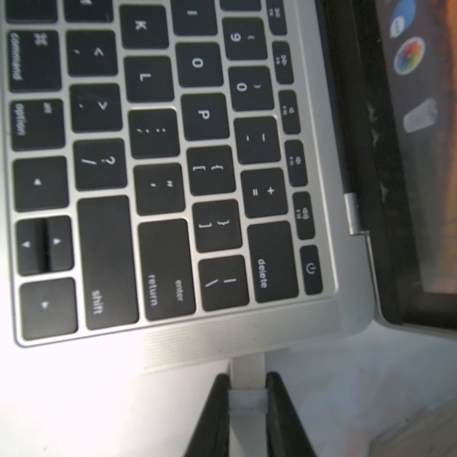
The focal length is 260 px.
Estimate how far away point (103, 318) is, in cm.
8.0
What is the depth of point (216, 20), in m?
0.09
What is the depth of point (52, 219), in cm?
7.9
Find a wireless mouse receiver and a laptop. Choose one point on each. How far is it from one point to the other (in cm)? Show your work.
Wireless mouse receiver: at (247, 364), depth ≈ 9.1 cm
Laptop: at (228, 328), depth ≈ 8.8 cm
Offset in the image plane ≈ 1.5 cm
Depth offset = 9.1 - 8.8 = 0.3 cm
Total distance = sqrt(offset in the image plane^2 + depth offset^2) = sqrt(1.5^2 + 0.3^2) = 1.5 cm
